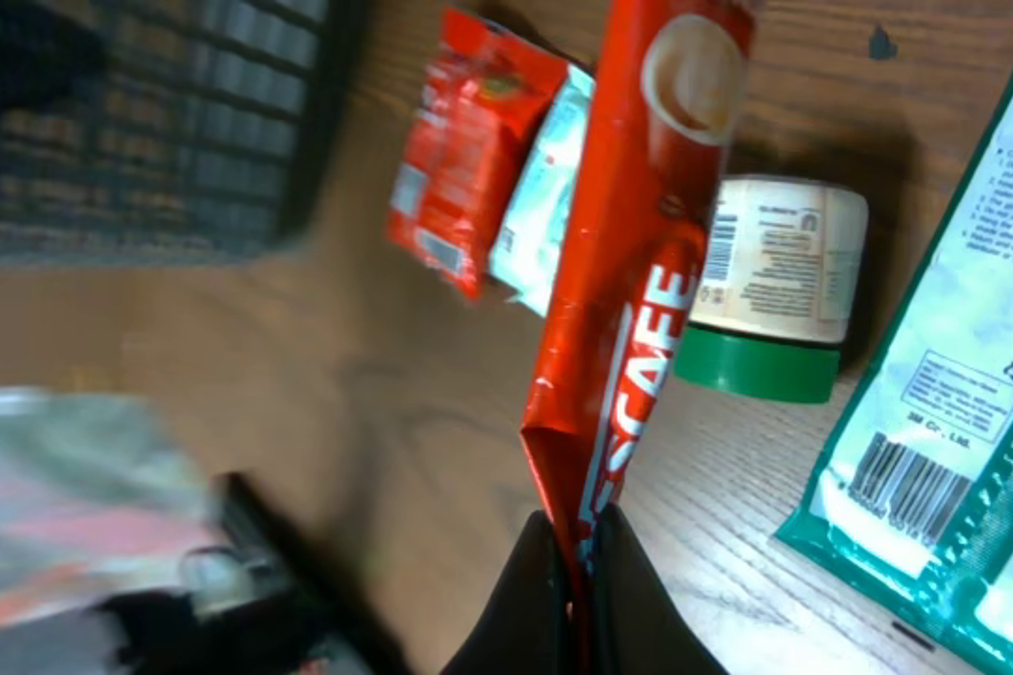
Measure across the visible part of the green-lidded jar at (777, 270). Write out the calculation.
Real span ≈ 8.0 cm
Opposite edges: (750, 395), (797, 180)
Span in the image = √((797 − 750)² + (395 − 180)²) = 220 px
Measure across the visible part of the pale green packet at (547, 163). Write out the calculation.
Real span ≈ 13.2 cm
Opposite edges: (516, 290), (572, 66)
Span in the image = √((572 − 516)² + (290 − 66)²) = 231 px
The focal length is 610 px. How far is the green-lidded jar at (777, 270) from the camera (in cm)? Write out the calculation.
Depth = focal length × real span / span in the image = 610 × 8.0 / 220 = 22.2 cm
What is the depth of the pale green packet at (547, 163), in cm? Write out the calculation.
Depth = focal length × real span / span in the image = 610 × 13.2 / 231 = 34.9 cm
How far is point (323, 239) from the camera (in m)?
0.54
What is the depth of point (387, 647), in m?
0.47
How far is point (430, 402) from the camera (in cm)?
44.2
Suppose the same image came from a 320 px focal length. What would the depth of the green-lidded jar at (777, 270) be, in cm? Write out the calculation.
Depth = focal length × real span / span in the image = 320 × 8.0 / 220 = 11.6 cm
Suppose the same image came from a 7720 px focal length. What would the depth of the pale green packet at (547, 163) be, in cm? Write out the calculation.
Depth = focal length × real span / span in the image = 7720 × 13.2 / 231 = 441.1 cm
